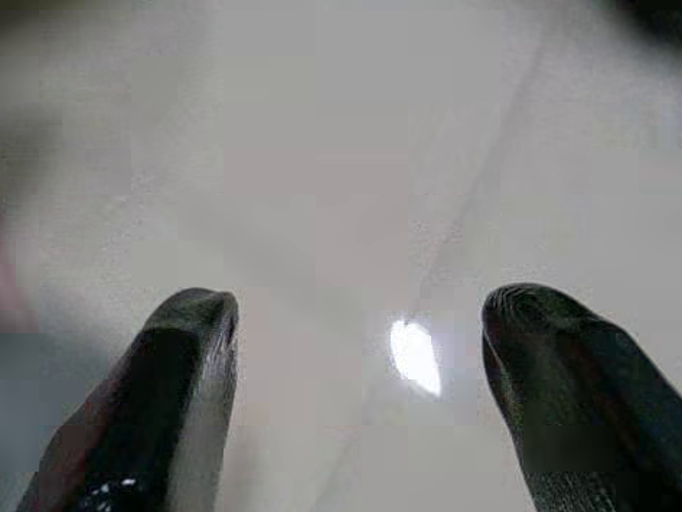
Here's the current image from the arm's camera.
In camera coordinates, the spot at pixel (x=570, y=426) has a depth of 7 centimeters.
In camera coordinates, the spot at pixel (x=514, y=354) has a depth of 9 centimeters.
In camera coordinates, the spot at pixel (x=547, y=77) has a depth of 87 centimeters.
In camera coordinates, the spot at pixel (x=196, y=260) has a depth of 55 centimeters.
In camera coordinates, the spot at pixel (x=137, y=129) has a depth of 59 centimeters.
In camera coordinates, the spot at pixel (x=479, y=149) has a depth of 77 centimeters.
